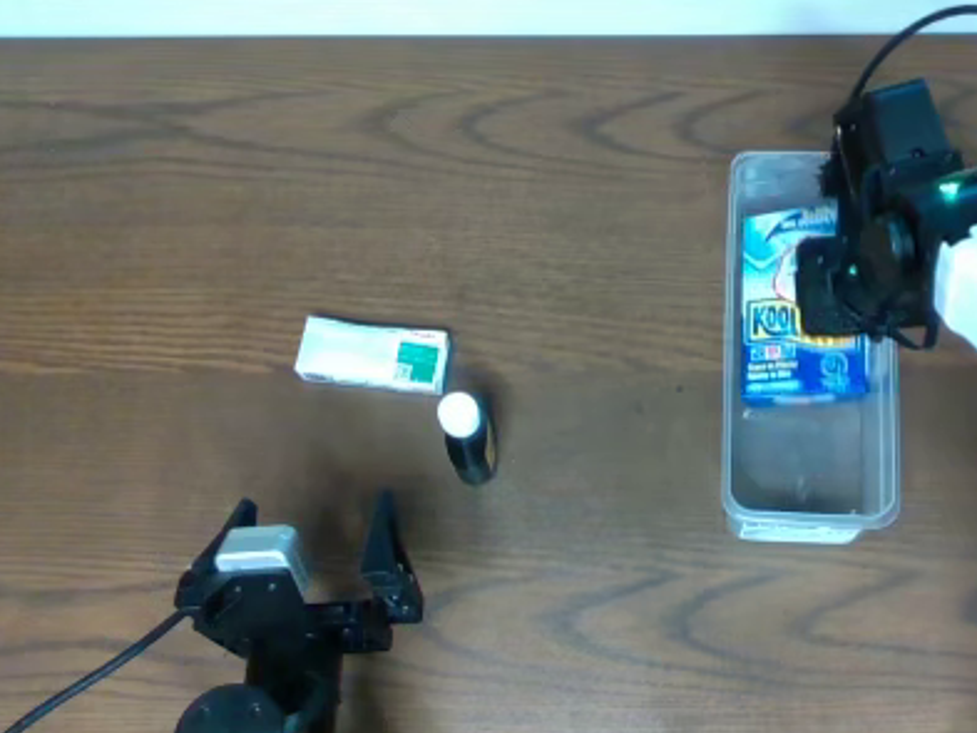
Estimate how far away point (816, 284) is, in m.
0.790
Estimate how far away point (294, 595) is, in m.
0.705
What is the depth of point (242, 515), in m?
0.746
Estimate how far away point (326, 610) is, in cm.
69.3
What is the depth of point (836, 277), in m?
0.786
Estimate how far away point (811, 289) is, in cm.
78.9
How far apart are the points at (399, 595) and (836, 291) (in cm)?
36.0
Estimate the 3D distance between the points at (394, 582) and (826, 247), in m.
0.372
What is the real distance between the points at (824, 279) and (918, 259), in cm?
16.5
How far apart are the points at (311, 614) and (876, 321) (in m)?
0.425
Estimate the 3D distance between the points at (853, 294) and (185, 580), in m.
0.469
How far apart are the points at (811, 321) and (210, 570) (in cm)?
42.8
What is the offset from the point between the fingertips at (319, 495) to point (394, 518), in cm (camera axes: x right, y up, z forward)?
5.2, -1.4, -0.9
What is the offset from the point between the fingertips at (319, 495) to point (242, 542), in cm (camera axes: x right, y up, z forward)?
-5.1, -3.1, -0.1
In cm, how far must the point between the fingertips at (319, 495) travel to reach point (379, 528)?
6.4
